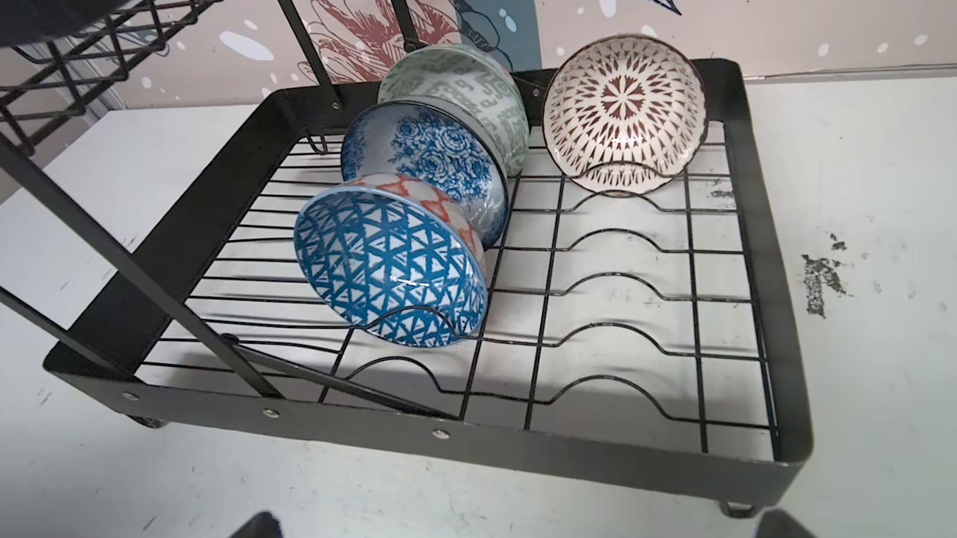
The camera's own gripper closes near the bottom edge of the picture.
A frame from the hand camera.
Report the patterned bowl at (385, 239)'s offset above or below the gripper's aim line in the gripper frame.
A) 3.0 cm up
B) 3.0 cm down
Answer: B)
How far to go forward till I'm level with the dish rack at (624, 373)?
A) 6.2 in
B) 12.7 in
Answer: A)
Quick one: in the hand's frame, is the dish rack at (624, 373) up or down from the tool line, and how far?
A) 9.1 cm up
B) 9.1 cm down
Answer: B)
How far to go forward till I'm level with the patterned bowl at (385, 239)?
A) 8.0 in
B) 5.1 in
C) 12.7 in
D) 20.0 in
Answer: A)
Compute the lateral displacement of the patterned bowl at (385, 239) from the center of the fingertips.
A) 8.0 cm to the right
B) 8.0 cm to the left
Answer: B)
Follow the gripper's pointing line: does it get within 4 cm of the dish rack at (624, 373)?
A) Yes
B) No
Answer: B)
